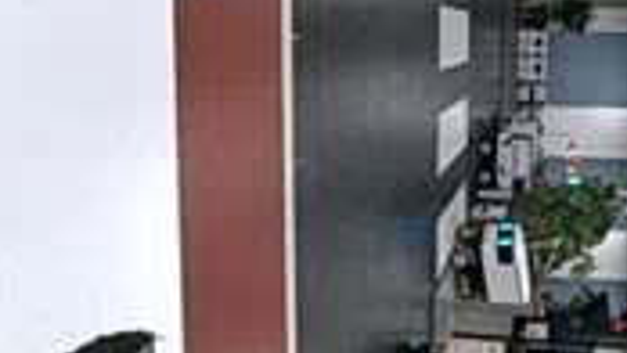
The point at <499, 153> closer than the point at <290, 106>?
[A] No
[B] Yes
[A]
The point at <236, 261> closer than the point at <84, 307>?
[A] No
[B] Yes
[A]
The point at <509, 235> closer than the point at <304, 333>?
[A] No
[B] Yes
[A]
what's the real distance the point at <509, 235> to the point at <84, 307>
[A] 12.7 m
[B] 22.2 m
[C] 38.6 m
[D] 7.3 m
[D]
